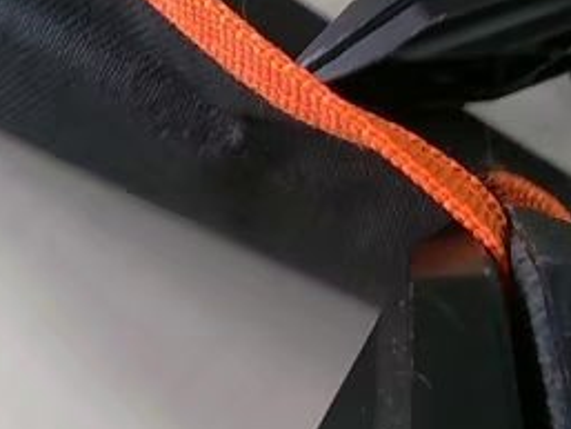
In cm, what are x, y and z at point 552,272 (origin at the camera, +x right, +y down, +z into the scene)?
(2.3, 0.5, 7.3)

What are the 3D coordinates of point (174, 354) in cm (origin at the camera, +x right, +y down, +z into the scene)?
(-1.9, 2.5, 16.4)

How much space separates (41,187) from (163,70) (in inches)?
2.01

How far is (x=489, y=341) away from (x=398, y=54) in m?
0.113

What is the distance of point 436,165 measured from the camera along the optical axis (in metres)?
0.096

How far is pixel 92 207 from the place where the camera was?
17.8cm

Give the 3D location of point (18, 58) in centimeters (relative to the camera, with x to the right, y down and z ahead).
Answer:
(-4.4, -2.6, 15.1)

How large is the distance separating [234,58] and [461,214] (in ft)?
0.125

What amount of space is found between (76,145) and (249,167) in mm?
34

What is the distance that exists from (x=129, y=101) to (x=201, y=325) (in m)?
0.045

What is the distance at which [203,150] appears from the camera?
0.149m

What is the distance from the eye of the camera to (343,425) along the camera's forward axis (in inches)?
2.63

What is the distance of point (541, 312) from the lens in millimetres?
70

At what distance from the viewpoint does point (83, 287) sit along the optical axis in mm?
168

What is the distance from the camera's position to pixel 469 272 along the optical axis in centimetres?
7.8

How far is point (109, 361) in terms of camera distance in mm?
161

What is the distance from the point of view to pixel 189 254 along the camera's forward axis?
17.5 centimetres

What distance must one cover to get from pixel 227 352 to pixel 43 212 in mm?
46
